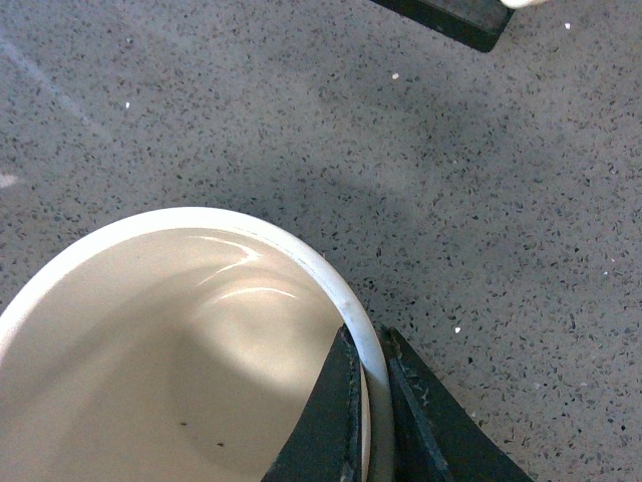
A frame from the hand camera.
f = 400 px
Give me the depth of point (91, 433). Measure in inches.
Answer: 4.6 inches
closest to cam between point (564, 431) and point (374, 399)?
Answer: point (374, 399)
What depth would a depth sensor at the camera report for point (543, 153) (inches)?
Answer: 7.9 inches
For this image, determine the depth of point (387, 185). Measure in inches.
Answer: 7.8 inches
What's the depth of point (309, 224) in this frame (inches)?
Answer: 7.6 inches
